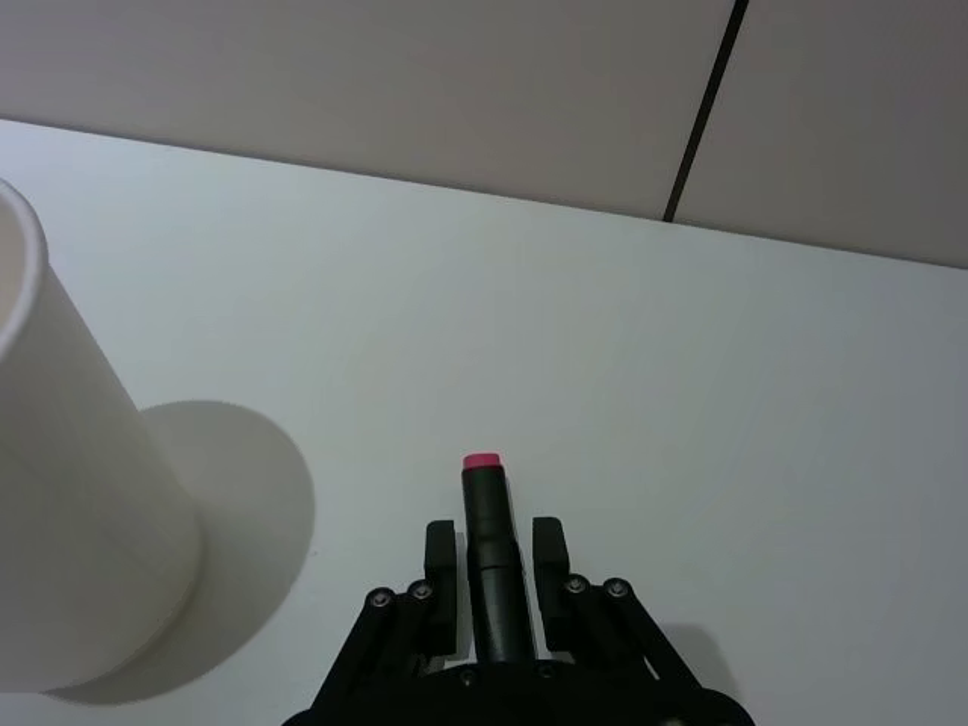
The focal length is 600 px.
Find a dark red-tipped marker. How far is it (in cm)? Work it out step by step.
Position in the image: (484, 484)
Opposite edges: (468, 562), (518, 555)
Size in the image = sqrt((518 - 468)^2 + (562 - 555)^2) = 50 px
Physical size: about 1.3 cm
Depth = focal length * physical size / size in the image = 600 * 1.3 / 50 = 15.6 cm
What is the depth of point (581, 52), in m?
0.222
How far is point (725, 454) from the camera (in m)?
0.207
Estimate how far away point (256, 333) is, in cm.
23.6
